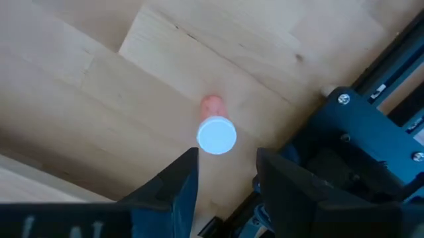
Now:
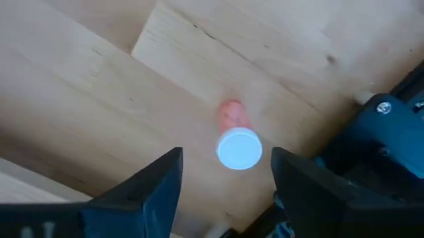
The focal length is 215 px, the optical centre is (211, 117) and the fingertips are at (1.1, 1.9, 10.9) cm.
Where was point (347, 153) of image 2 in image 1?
[314, 140]
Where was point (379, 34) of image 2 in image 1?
[339, 35]
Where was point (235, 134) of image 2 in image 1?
[212, 122]
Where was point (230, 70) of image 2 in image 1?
[211, 67]
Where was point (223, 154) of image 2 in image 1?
[202, 140]
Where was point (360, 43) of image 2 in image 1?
[323, 43]
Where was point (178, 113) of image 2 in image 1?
[163, 107]
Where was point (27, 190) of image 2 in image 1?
[29, 185]
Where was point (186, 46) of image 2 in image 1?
[169, 45]
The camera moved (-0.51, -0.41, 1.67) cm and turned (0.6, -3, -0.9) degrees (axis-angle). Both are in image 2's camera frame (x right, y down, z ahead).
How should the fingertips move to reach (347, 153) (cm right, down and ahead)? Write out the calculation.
Same point in image 1: (314, 140)
Lens distortion: small
With the camera's turn undone = (314, 140) rotated by (-0.6, 3, 0.9) degrees = (328, 145)
Parallax in x = 328 - 347 = -19 px
Pixels from centre = 328 - 211 = 117 px
Depth = (focal length * move right - pixels from centre * move ahead) / parallax = (215 * (-0.51) - 117 * 1.67) / (-19) = (-109.65 - 195.39) / (-19) = -305.04 / (-19) = 16.1 cm
Right of the camera ≈ 10.4 cm
Down from the camera ≈ 2.8 cm
From the fingertips = (right, down, depth) - fingertips = (10.4, 2.8, 16.1) - (1.1, 1.9, 10.9) = (9.3, 0.9, 5.2) cm
If I closed now, would that point be between the fingertips? no
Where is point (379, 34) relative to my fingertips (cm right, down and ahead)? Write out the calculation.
Same point in image 1: (339, 35)
Lens distortion: small, but the point shifts too little to triangulate reliably
Depth ≈ 14.1 cm
Right of the camera ≈ 11.3 cm
Down from the camera ≈ -5.6 cm
From the fingertips = (right, down, depth) - fingertips = (11.3, -5.6, 14.1) - (1.1, 1.9, 10.9) = (10.2, -7.5, 3.2) cm
If I closed now, would that point be between the fingertips? no
